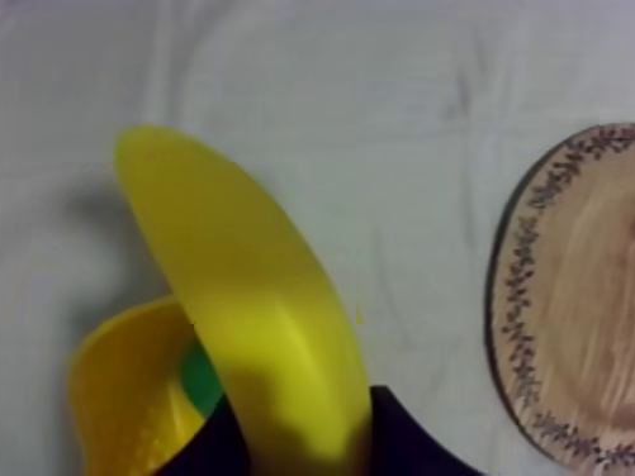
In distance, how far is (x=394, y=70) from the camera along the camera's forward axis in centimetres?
41.4

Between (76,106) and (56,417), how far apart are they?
306 mm

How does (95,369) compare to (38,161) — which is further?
(38,161)

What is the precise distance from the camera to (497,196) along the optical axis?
0.40 meters

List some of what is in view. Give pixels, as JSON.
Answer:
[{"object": "banana", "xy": [250, 331]}]

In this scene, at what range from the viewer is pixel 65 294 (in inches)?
16.23

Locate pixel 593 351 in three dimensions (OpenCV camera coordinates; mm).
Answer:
(247, 100, 378)

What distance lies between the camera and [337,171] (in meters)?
0.41

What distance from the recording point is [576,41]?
1.334 feet

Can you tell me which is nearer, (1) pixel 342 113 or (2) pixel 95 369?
(2) pixel 95 369

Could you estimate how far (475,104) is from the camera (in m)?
0.41

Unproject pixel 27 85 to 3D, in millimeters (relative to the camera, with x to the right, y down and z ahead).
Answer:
(-305, -163, 434)

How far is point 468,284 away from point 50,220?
1.261ft

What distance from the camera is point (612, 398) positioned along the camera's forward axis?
36.8 centimetres

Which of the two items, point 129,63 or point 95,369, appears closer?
point 95,369

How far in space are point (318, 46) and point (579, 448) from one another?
0.43 m

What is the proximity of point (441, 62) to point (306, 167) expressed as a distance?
0.516 feet

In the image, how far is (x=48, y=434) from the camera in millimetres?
402
